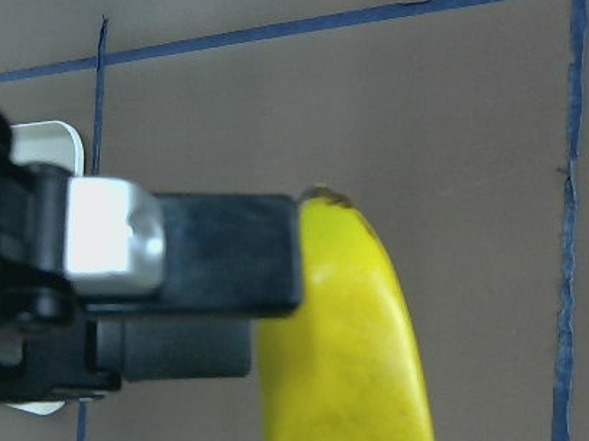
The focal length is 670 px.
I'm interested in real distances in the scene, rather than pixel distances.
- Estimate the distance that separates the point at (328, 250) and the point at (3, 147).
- Approx. 6.5 centimeters.
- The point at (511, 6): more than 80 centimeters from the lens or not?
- No.
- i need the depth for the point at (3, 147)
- Approx. 12.0 centimeters.
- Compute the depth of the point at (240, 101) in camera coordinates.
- Approx. 51.2 centimeters.
